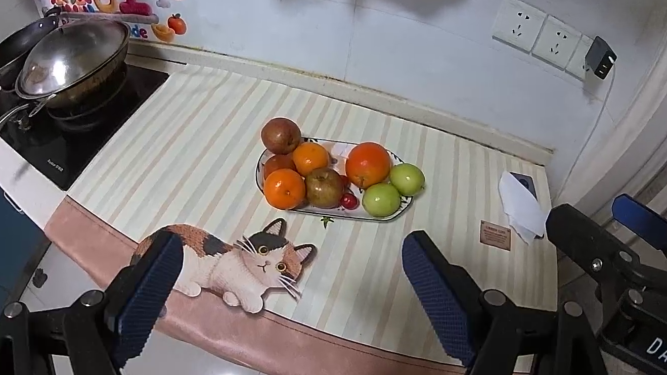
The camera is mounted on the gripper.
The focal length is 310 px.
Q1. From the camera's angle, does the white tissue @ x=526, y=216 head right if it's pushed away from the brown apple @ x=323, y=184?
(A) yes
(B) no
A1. (A) yes

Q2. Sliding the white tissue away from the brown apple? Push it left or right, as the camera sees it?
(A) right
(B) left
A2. (A) right

